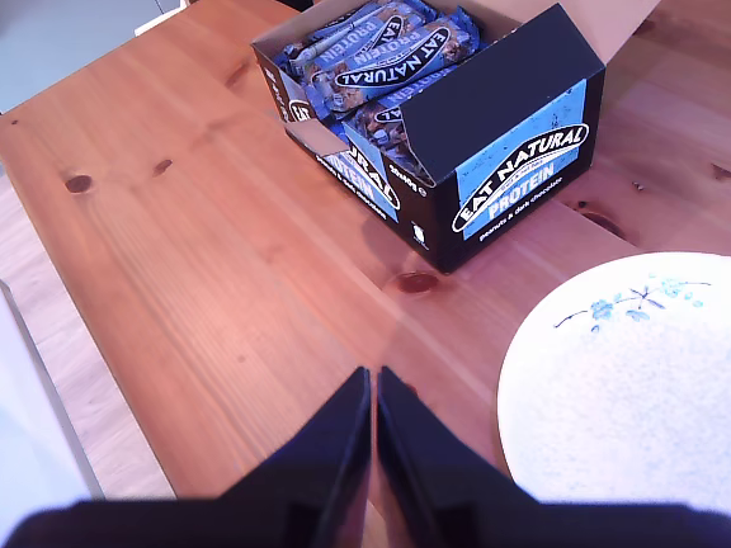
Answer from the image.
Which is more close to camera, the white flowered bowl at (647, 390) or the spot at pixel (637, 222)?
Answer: white flowered bowl at (647, 390)
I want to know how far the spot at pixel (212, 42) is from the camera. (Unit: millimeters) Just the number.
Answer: 665
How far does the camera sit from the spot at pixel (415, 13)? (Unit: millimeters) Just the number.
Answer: 464
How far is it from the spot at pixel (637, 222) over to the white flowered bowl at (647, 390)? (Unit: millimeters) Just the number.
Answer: 126
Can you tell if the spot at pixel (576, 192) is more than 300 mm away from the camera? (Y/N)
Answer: Y
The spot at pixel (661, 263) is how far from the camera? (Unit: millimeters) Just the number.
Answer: 327
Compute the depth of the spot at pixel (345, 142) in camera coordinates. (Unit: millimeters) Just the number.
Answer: 395
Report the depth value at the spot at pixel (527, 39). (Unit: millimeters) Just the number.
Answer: 343
